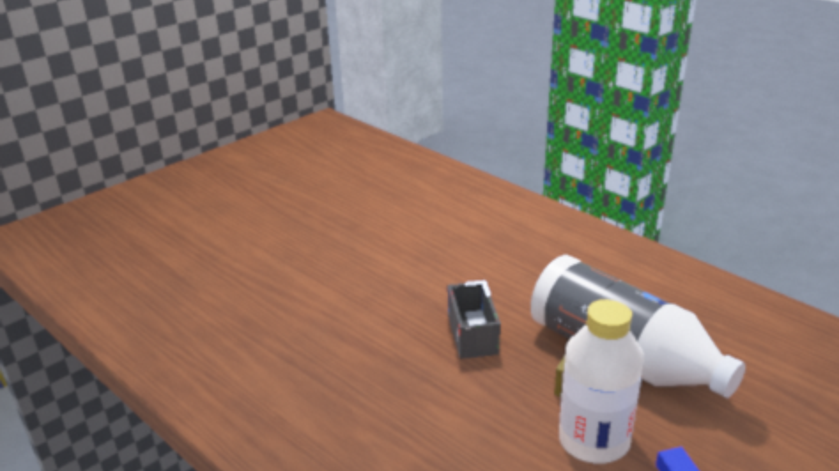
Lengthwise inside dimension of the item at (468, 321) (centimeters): 6 cm
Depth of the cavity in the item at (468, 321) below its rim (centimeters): 3 cm
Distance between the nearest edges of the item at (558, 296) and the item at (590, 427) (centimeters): 4 cm
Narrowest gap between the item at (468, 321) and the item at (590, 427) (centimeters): 9 cm
